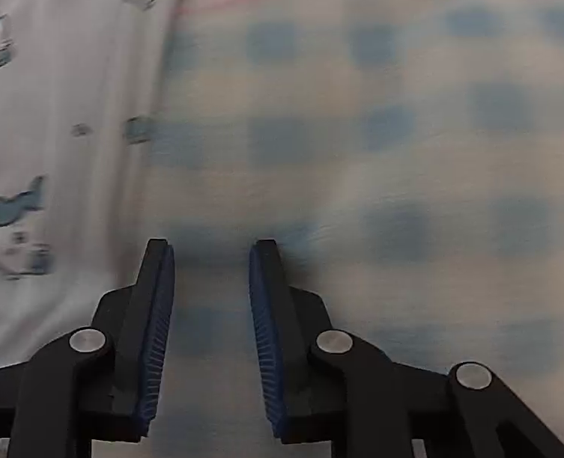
Q: What depth would a depth sensor at the camera report for the point at (x=450, y=243)?
A: About 104 millimeters from the camera.
Q: Range to the point at (x=518, y=319)?
A: 96 millimeters, roughly.
Q: Depth reading at the point at (x=201, y=391)?
A: The point at (x=201, y=391) sits about 115 millimeters away.
Q: Could you estimate how far the point at (x=404, y=150) is from the camera?
A: 111 millimeters.
Q: Checking: how far is the point at (x=225, y=352) from my camera right now?
A: The depth is 115 millimeters.
Q: Please report the distance between the lens and the point at (x=348, y=287).
A: 110 millimeters.
Q: How far from the camera would you say the point at (x=183, y=453) is?
A: It's roughly 113 millimeters from the lens.
Q: Q: distance between the point at (x=183, y=453) and the point at (x=201, y=391)?
A: Somewhere around 19 millimeters.
